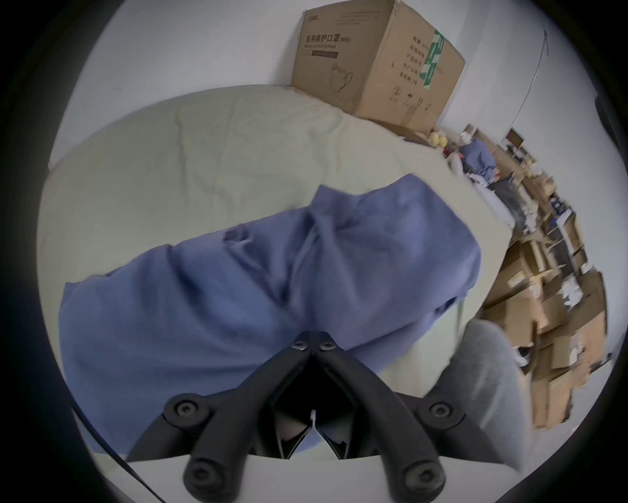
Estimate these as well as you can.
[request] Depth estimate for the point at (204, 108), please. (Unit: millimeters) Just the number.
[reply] 347
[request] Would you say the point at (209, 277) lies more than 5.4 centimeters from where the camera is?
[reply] Yes
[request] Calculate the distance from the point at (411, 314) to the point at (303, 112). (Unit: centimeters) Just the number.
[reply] 50.4
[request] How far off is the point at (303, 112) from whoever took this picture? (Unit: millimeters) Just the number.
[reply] 398
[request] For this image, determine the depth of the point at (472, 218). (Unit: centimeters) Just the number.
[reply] 32.2
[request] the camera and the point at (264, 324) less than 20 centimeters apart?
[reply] Yes
